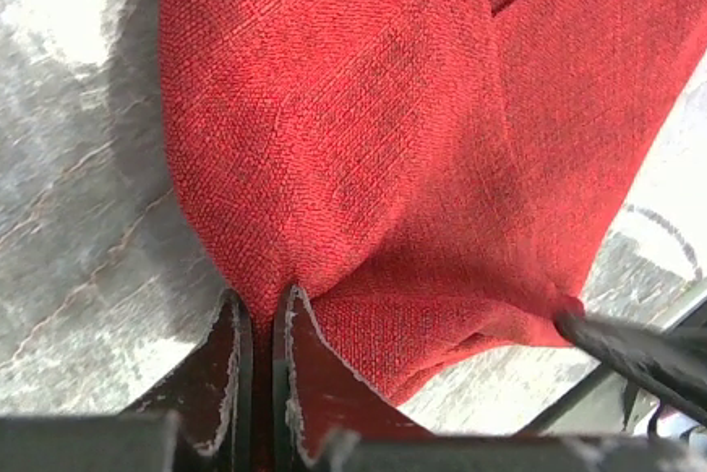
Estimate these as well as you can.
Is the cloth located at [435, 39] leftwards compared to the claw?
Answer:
nope
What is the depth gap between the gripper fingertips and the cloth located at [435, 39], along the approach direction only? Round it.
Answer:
Estimated 6 centimetres.
